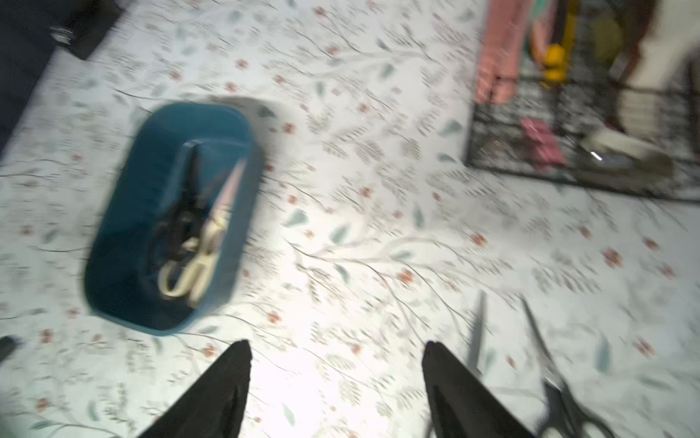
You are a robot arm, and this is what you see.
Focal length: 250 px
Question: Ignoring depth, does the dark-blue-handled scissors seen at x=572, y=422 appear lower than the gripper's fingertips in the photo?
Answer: yes

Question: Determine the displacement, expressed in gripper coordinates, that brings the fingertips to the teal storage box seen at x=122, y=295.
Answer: left: 10.5 inches / down: 5.1 inches / forward: 6.4 inches

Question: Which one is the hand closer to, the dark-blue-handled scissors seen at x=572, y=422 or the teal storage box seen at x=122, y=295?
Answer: the dark-blue-handled scissors

